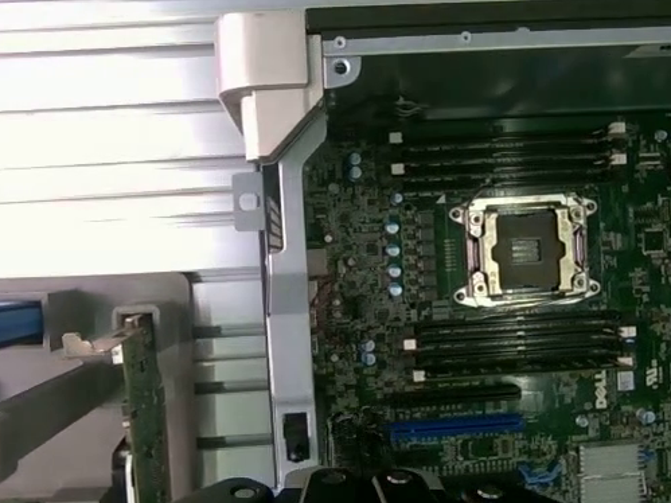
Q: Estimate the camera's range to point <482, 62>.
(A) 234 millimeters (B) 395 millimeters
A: A
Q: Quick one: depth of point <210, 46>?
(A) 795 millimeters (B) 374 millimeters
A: B
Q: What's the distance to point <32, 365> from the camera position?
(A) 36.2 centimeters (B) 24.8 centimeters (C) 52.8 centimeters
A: A
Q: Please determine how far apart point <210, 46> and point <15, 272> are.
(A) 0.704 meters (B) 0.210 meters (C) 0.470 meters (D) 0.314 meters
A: B
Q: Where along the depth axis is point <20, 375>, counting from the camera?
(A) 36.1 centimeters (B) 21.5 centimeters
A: A
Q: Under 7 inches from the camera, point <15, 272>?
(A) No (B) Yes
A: A
